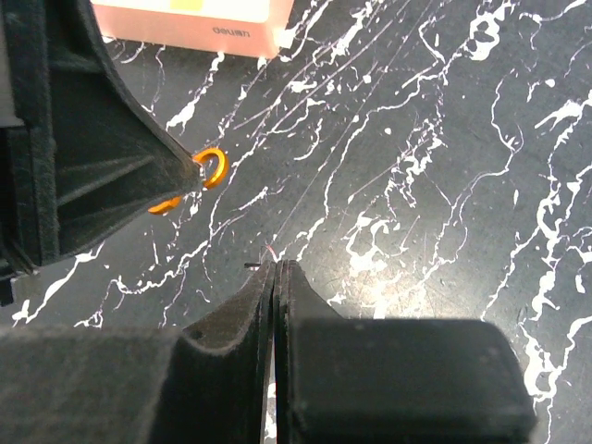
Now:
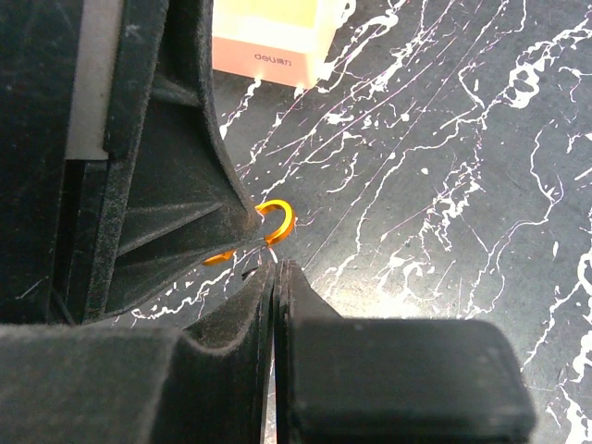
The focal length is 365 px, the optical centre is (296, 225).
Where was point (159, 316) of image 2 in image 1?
[145, 291]
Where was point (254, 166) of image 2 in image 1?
[223, 140]
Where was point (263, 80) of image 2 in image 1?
[226, 54]
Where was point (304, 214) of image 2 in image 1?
[274, 182]
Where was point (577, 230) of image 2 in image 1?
[537, 177]
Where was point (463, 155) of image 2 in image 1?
[425, 112]
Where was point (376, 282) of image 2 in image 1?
[345, 242]
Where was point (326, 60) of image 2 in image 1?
[286, 27]
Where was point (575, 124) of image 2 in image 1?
[535, 72]
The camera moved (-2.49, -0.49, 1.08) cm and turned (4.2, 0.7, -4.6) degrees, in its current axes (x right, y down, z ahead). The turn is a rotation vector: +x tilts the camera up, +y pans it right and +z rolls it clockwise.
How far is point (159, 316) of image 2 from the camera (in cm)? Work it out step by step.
Same point in image 1: (145, 291)
Lens distortion: small
Without the rotation = (145, 291) rotated by (-4.2, -0.7, 4.6) degrees = (131, 307)
Parallax in x = 131 - 159 = -28 px
Pixels from centre = 131 - 296 = -165 px
Depth = (focal length * move right - pixels from centre * move ahead) / parallax = (365 * (-2.49) - (-165) * 1.08) / (-28) = (-908.85 - (-178.2)) / (-28) = -730.65 / (-28) = 26.1 cm
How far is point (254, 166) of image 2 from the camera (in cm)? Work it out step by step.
Same point in image 1: (223, 140)
Lens distortion: small
Without the rotation = (223, 140) rotated by (-4.2, -0.7, 4.6) degrees = (225, 162)
Parallax in x = 225 - 254 = -29 px
Pixels from centre = 225 - 296 = -71 px
Depth = (focal length * move right - pixels from centre * move ahead) / parallax = (365 * (-2.49) - (-71) * 1.08) / (-29) = (-908.85 - (-76.68)) / (-29) = -832.17 / (-29) = 28.7 cm
